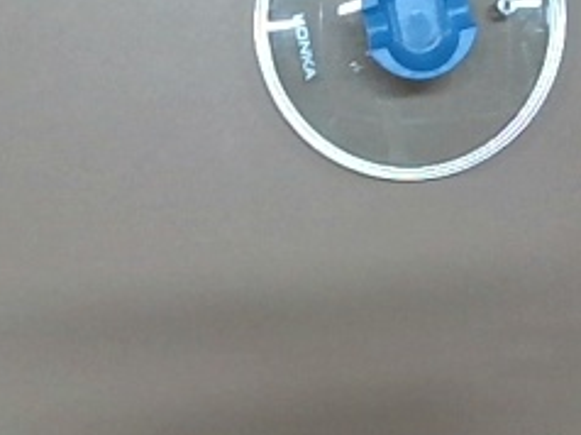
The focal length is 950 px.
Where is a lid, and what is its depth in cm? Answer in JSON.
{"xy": [413, 6], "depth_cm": 47.5}
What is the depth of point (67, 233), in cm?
54.2
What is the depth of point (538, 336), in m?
0.55
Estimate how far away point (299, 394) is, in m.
0.56
